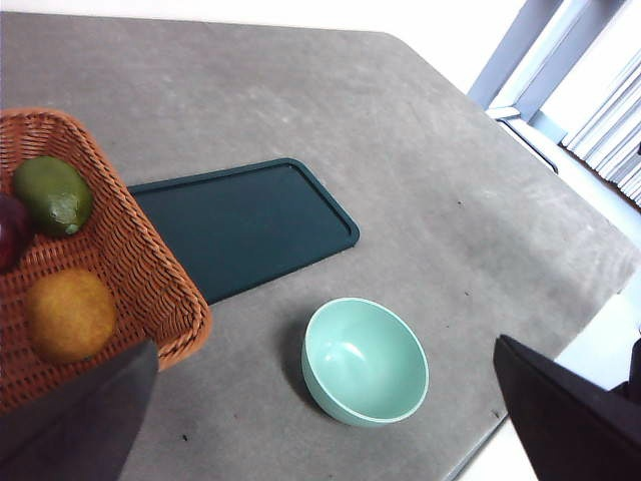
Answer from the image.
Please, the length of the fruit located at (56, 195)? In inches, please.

3.0in, roughly.

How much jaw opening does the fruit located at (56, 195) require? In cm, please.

About 4.9cm.

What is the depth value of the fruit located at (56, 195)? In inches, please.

15.0in or so.

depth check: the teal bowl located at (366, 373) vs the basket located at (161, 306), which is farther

the teal bowl

